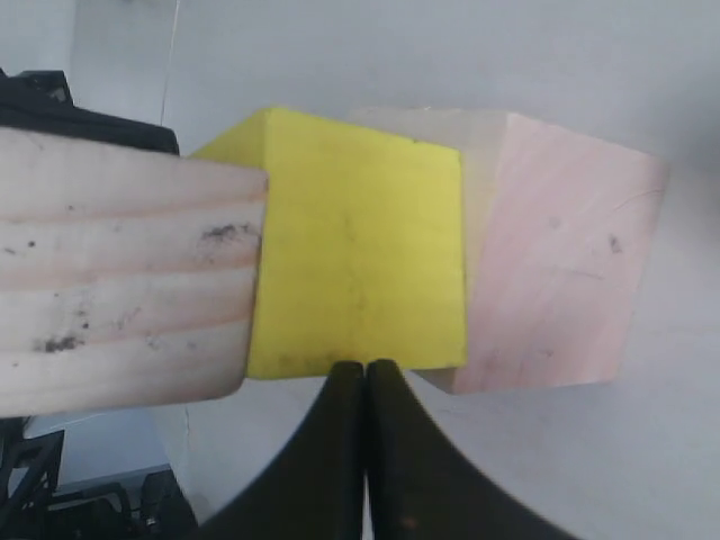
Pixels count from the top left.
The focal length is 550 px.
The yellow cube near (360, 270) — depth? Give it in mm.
133 millimeters
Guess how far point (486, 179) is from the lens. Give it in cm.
14.6 centimeters
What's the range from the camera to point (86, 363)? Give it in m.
0.108 meters
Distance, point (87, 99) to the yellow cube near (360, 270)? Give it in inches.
57.1 inches
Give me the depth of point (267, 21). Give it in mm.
484 millimeters
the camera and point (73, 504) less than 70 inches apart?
no
